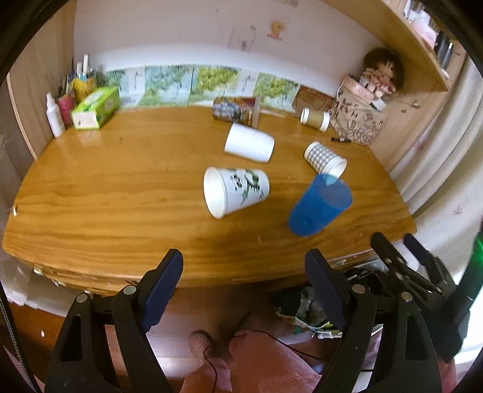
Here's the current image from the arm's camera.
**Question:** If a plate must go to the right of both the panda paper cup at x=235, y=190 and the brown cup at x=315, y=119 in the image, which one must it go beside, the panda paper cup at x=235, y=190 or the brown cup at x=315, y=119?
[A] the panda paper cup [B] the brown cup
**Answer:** B

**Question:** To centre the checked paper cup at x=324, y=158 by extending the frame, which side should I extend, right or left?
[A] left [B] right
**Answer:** B

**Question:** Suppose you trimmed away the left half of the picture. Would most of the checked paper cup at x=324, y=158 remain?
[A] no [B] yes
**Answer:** B

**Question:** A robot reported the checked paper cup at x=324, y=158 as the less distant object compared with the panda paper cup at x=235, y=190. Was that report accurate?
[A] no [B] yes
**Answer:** A

